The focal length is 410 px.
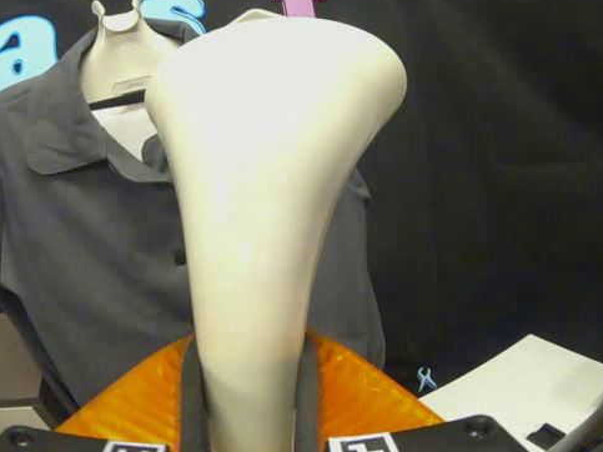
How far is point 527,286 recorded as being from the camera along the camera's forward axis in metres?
1.161

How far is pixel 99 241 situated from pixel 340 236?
275 millimetres

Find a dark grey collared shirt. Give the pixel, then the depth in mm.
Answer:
(75, 252), 396 mm

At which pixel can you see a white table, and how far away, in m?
(524, 390), 0.775 m

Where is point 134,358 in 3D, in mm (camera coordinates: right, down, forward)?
(-189, 188, 434)

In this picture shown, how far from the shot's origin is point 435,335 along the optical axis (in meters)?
1.512

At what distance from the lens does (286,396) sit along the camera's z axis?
0.382ft

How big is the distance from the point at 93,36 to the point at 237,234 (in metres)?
0.434

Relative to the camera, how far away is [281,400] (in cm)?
11.6

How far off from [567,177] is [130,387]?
119.9 cm

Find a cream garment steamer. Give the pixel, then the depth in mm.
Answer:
(269, 202), 114 mm

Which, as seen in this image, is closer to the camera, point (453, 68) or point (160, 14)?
point (160, 14)

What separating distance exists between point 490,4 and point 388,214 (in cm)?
83.0

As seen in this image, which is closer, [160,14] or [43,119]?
[43,119]

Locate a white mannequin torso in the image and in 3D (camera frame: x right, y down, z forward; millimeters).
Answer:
(122,59), at (-198, -212, 391)

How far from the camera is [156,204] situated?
41.3 centimetres

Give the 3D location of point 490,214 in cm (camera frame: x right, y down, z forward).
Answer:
(60.7, -2.4, 121.9)

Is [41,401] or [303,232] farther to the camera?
[41,401]

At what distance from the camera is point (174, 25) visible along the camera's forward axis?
405 mm

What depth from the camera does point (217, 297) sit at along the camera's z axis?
11.6 cm

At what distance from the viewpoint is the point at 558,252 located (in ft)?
3.449
